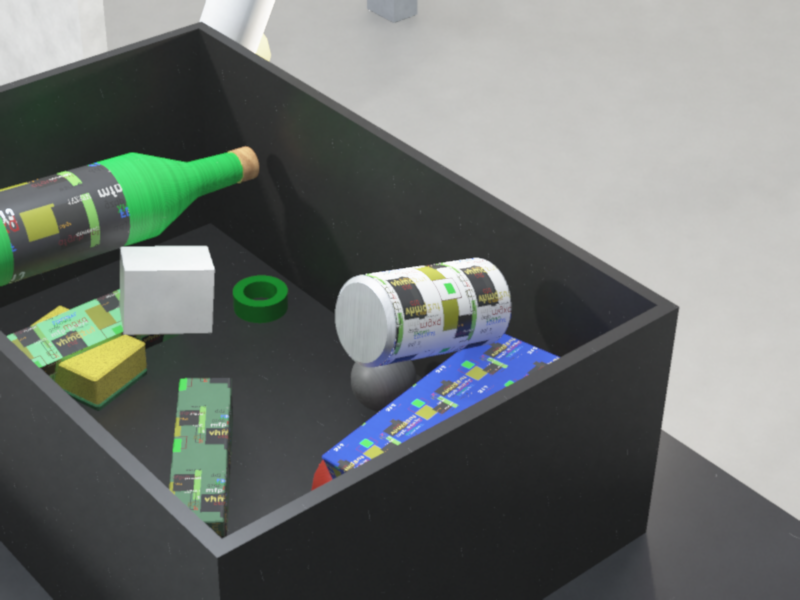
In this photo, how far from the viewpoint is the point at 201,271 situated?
1.344 meters

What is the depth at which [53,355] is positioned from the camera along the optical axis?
135.1 cm

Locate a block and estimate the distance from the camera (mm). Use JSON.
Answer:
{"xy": [166, 290], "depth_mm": 1344}

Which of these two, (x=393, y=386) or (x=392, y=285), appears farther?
(x=393, y=386)

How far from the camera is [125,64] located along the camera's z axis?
1446mm

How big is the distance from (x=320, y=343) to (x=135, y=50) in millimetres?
318

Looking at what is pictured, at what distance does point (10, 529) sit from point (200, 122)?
1.627ft

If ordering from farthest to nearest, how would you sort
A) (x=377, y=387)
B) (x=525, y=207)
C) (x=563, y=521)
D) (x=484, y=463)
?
(x=525, y=207) → (x=377, y=387) → (x=563, y=521) → (x=484, y=463)

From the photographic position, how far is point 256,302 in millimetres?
1462

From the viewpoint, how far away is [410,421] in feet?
3.770

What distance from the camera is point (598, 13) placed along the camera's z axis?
361.1 cm

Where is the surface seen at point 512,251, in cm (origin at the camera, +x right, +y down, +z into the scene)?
(8.8, -3.8, 123.5)

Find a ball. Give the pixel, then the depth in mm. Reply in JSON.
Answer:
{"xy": [382, 383], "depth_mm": 1328}

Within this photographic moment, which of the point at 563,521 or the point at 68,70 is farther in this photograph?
the point at 68,70

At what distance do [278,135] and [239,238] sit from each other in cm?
16.5

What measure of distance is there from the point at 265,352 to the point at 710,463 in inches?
16.05

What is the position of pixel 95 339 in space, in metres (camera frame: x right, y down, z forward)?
(-0.265, 0.034, 1.372)

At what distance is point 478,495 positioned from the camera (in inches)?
41.91

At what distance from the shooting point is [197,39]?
148.8 cm
